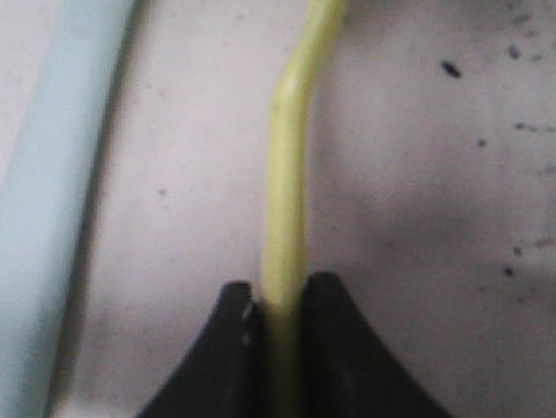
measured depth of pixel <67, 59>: 13.0cm
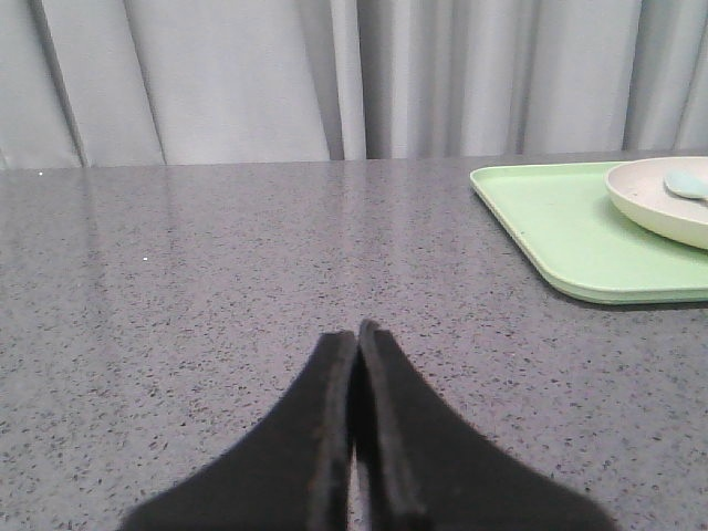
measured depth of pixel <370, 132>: 63.9cm
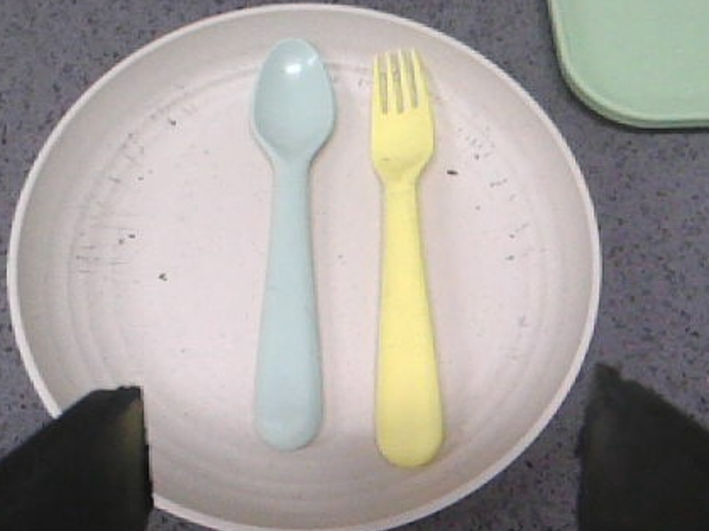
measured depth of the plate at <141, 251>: 30.4cm
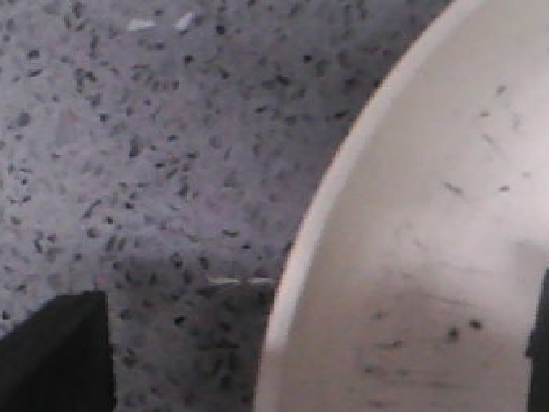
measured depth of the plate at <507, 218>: 13.5cm
